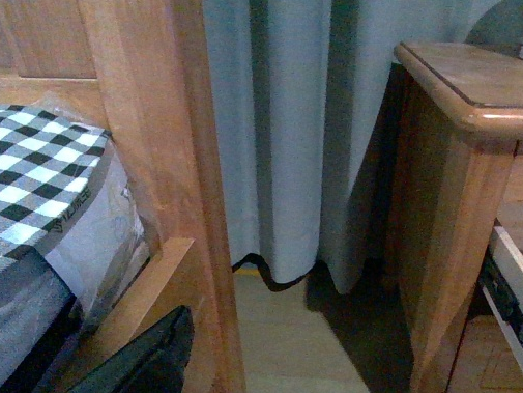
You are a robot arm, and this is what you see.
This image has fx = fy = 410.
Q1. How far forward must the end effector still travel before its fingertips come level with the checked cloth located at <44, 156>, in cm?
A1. 16.4 centimetres

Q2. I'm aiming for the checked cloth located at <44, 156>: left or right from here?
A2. Left

